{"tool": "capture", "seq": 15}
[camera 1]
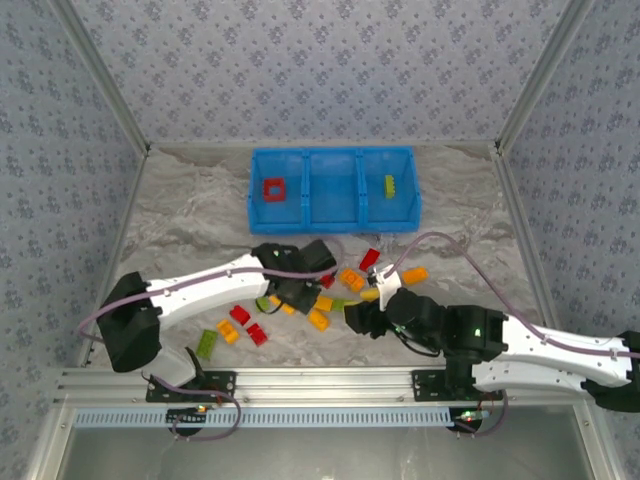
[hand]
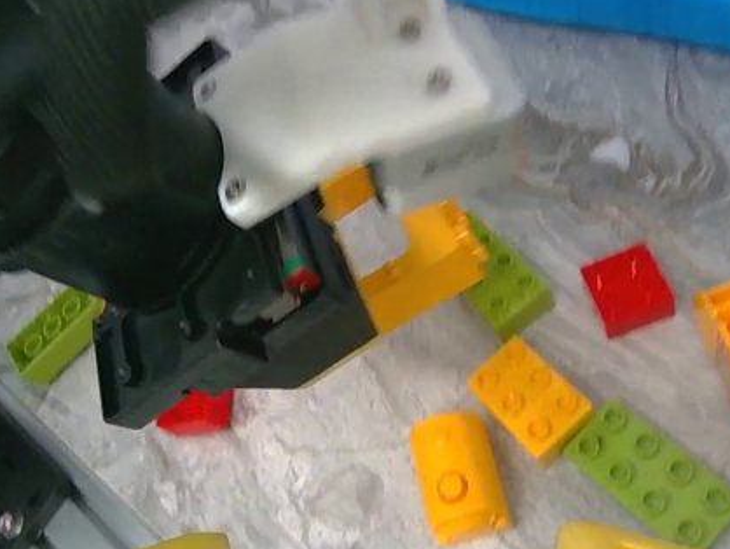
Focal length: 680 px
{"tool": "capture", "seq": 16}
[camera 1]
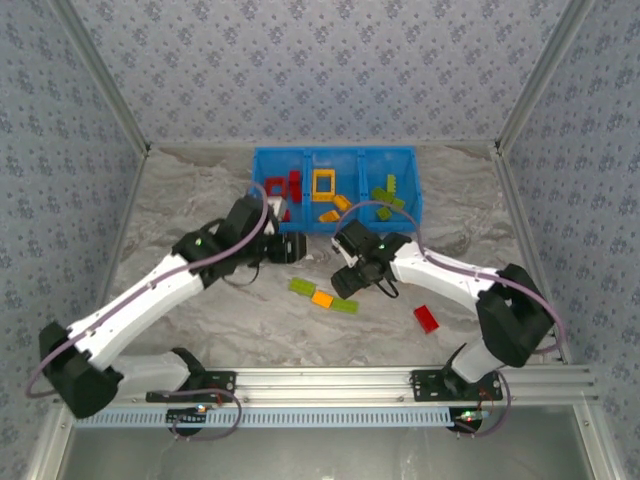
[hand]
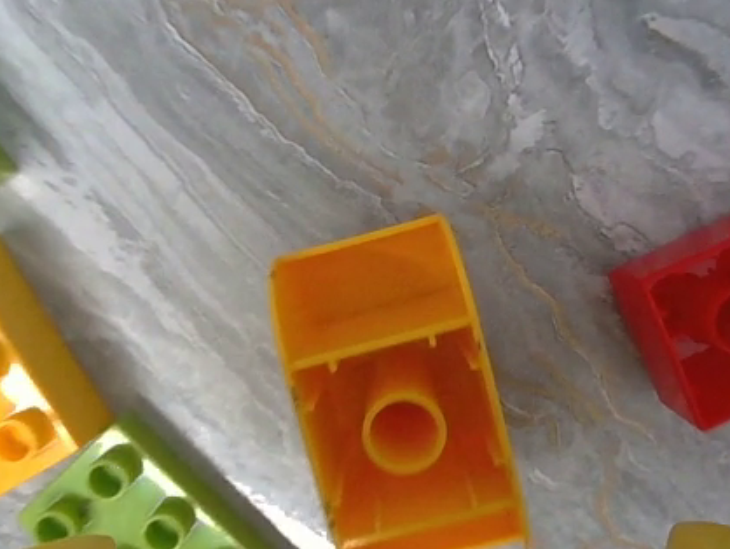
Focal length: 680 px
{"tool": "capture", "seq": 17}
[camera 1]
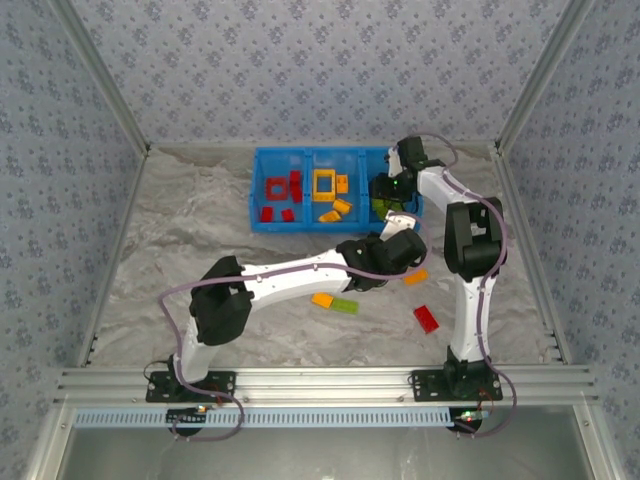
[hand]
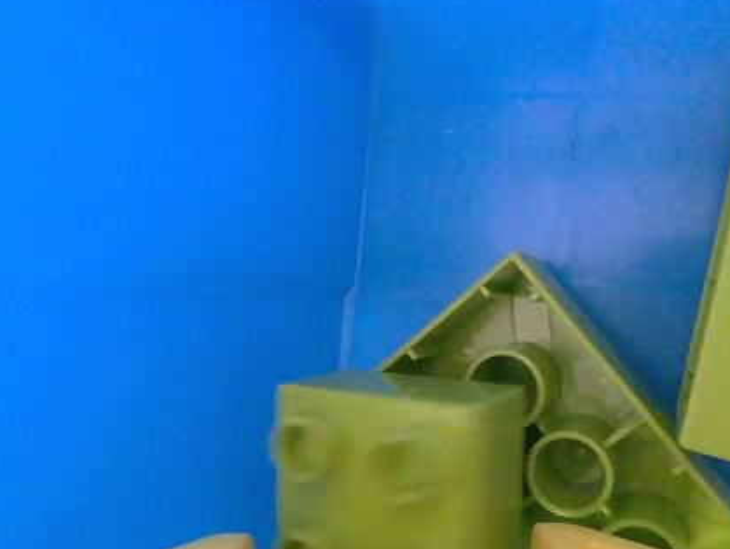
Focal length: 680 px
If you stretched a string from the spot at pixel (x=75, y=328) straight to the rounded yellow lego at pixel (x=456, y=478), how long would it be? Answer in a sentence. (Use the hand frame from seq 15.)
Going straight from the spot at pixel (x=75, y=328) to the rounded yellow lego at pixel (x=456, y=478) covers 265 millimeters.
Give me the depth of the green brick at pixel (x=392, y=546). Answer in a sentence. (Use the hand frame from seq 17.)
The image puts the green brick at pixel (x=392, y=546) at a depth of 80 millimeters.
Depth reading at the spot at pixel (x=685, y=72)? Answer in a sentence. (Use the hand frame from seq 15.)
The spot at pixel (x=685, y=72) lies at roughly 361 millimeters from the camera.
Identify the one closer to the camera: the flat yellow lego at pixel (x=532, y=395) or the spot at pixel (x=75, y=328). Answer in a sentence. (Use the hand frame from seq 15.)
Comparing the flat yellow lego at pixel (x=532, y=395) with the spot at pixel (x=75, y=328), the nearer to the camera is the flat yellow lego at pixel (x=532, y=395).
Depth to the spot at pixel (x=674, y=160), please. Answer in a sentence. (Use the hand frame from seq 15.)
From the lens, the spot at pixel (x=674, y=160) is about 338 millimeters away.
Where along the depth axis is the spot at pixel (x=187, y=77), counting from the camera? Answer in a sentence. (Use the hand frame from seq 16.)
The spot at pixel (x=187, y=77) has a depth from the camera of 144 millimeters.
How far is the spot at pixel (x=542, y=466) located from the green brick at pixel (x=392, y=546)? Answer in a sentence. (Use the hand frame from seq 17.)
The distance separating the spot at pixel (x=542, y=466) and the green brick at pixel (x=392, y=546) is roughly 37 millimeters.
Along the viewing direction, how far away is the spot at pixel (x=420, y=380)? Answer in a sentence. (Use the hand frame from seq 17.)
The distance from the camera to the spot at pixel (x=420, y=380) is 99 millimeters.
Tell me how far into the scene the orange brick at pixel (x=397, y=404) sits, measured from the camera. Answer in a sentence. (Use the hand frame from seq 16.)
Looking through the camera, the orange brick at pixel (x=397, y=404) is about 112 millimeters away.
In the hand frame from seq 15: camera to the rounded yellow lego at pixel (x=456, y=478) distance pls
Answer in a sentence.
Looking through the camera, the rounded yellow lego at pixel (x=456, y=478) is about 269 millimeters away.
